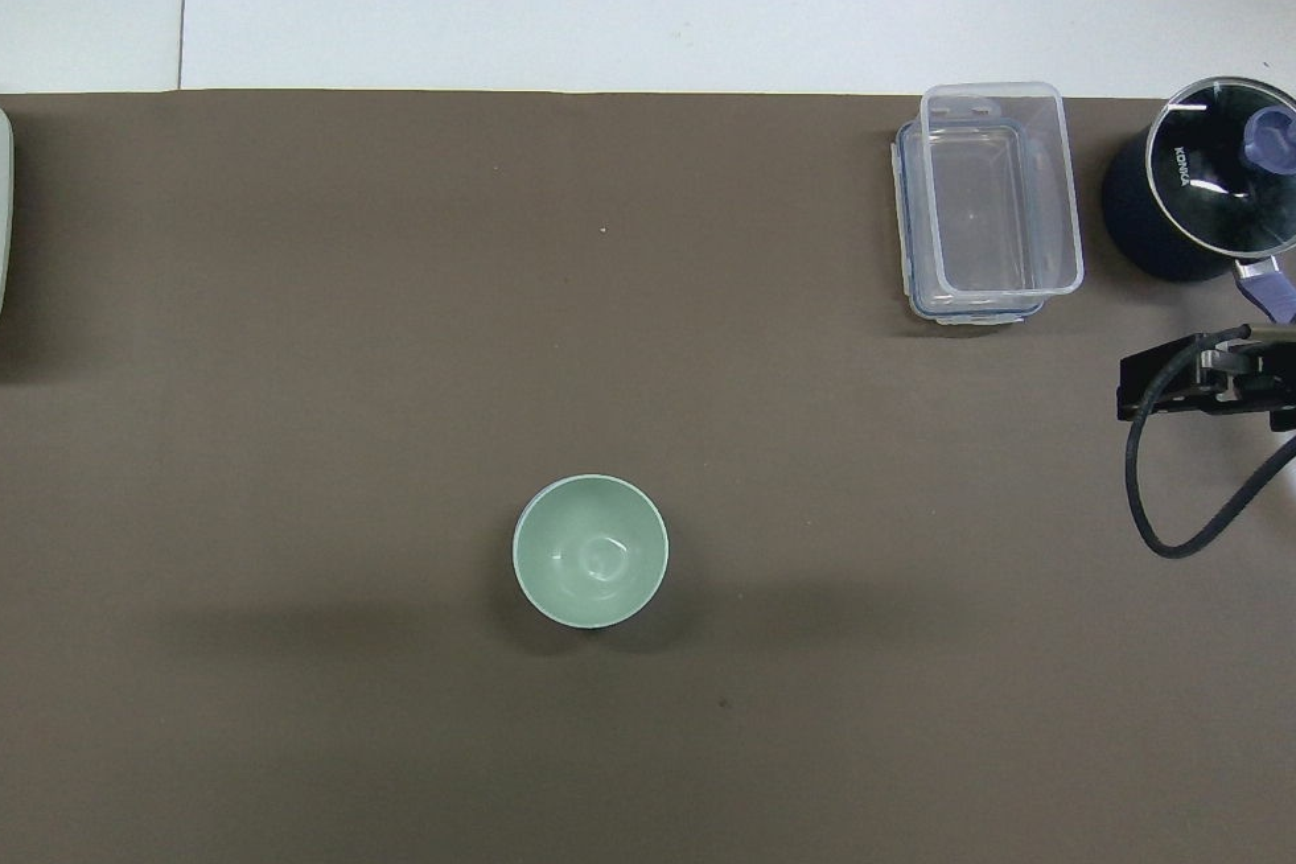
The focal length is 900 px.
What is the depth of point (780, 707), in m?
0.840
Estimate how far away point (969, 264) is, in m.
0.878
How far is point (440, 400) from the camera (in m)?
0.869
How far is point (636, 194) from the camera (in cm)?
88.8
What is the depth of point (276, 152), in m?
0.892
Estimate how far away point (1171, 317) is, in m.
0.878
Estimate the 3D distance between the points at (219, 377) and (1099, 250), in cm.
86.2
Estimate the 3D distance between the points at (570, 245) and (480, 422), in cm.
19.5
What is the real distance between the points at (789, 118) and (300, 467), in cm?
58.7
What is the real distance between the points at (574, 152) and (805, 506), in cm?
41.3
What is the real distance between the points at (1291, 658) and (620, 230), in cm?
74.6
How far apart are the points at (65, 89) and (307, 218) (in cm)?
28.4
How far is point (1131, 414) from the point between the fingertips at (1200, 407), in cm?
5.2
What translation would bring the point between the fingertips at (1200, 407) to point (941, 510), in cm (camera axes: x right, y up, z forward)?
-2.7, -7.4, 30.5
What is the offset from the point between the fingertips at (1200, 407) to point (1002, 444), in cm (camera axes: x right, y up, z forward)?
3.4, -1.2, 31.3
